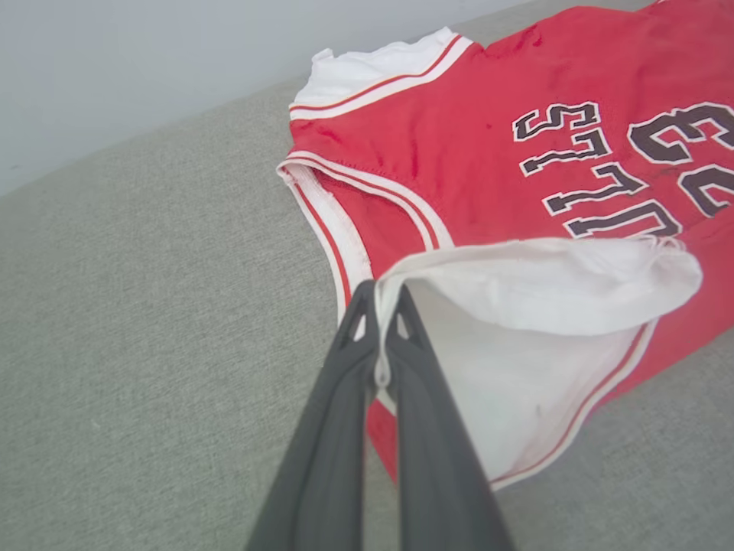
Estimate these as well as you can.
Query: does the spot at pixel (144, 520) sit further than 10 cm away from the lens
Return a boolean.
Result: True
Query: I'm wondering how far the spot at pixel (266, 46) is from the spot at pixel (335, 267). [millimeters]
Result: Somewhere around 382 mm.
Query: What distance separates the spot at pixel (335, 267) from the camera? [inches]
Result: Approximately 8.8 in.
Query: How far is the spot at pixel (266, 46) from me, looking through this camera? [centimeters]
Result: About 46.1 cm.
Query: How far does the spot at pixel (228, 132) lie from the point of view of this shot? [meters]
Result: 0.325 m from the camera.
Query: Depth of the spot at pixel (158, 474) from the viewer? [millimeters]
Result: Around 188 mm.
